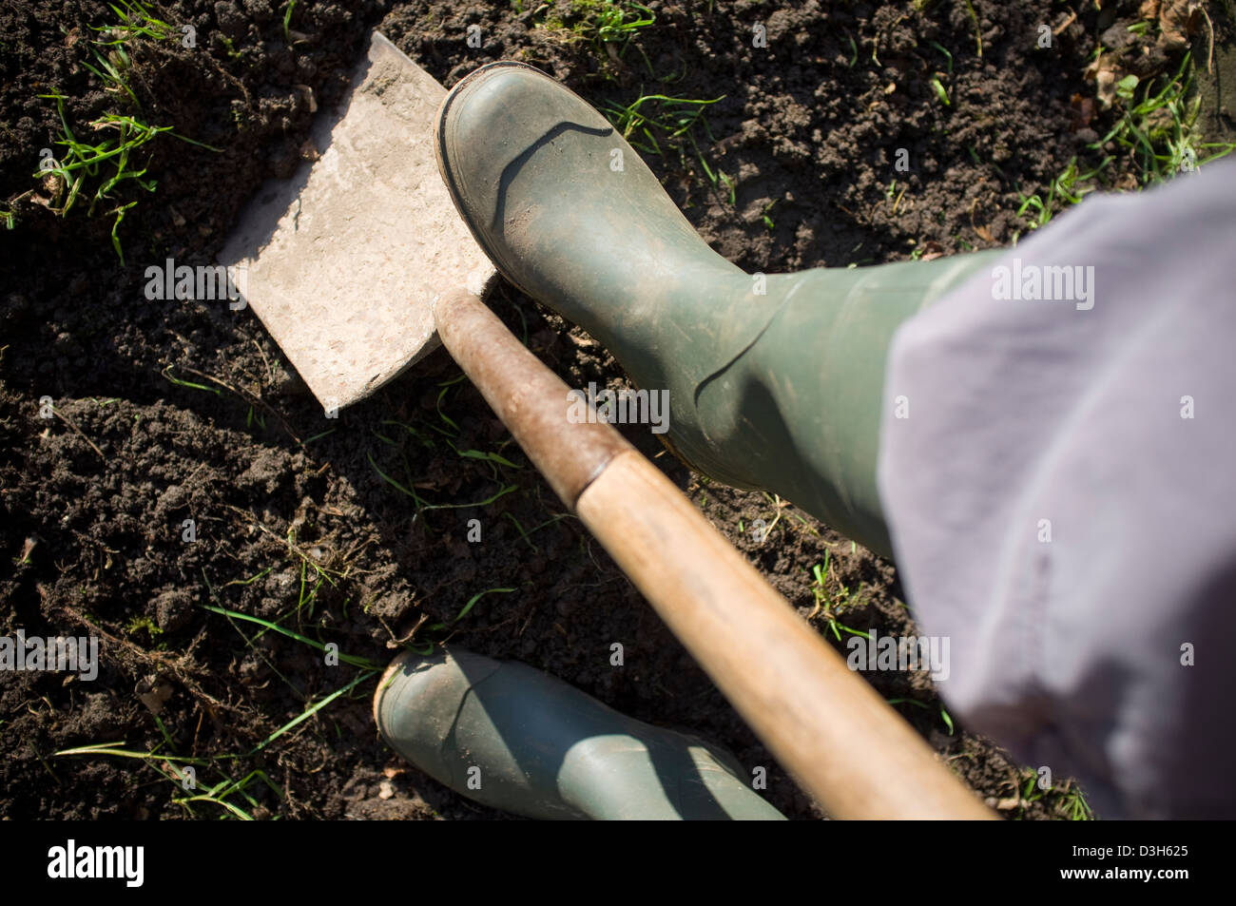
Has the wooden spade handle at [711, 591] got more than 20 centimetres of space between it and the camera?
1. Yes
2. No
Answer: 1. Yes
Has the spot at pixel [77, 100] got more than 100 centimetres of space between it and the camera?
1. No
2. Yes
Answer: 1. No
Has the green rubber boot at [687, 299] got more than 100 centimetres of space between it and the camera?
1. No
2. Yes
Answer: 1. No
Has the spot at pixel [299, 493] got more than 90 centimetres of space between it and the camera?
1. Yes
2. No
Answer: 2. No
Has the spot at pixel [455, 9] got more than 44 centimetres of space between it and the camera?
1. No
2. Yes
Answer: 2. Yes
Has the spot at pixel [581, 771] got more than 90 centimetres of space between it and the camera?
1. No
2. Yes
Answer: 1. No
